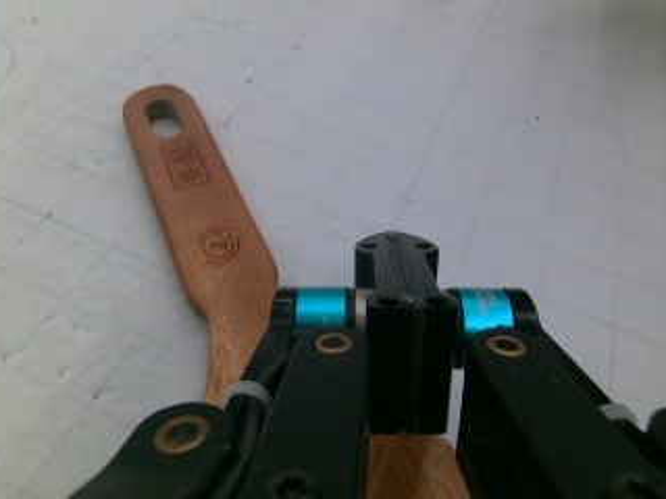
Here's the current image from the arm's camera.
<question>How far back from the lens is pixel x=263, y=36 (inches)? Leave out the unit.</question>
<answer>7.9</answer>
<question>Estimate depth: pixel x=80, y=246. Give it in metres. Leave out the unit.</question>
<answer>0.132</answer>
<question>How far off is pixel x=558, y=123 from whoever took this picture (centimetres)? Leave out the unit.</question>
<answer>18.2</answer>
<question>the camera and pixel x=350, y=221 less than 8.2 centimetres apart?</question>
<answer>No.</answer>
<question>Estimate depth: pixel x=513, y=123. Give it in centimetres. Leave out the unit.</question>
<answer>18.0</answer>
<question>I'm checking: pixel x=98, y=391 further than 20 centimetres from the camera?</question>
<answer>No.</answer>
